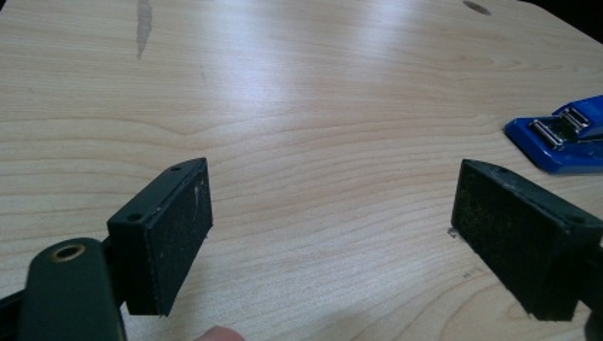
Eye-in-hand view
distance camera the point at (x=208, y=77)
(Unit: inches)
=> The point at (x=208, y=77) sits about 7.3 inches away.
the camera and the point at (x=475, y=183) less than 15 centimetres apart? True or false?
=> True
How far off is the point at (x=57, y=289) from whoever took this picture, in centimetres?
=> 5.1 centimetres from the camera.
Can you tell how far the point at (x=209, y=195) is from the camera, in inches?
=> Its depth is about 3.8 inches.
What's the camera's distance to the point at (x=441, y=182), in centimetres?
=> Its depth is about 17.7 centimetres.
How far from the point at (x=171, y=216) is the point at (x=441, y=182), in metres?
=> Somewhere around 0.154 metres.
